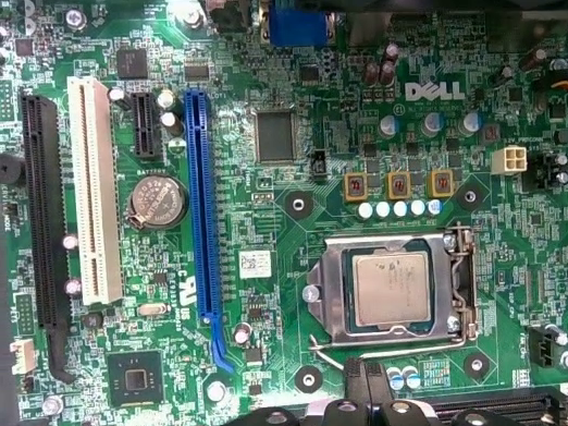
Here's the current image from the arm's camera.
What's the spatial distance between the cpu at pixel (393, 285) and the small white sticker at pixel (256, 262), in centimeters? 5.9 cm
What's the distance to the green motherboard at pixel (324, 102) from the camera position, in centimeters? 18.4 cm
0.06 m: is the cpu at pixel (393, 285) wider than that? no
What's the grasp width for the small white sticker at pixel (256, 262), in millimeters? 13 mm
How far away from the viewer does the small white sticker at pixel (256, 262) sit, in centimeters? 18.3 cm
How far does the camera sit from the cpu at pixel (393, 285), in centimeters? 18.4 cm
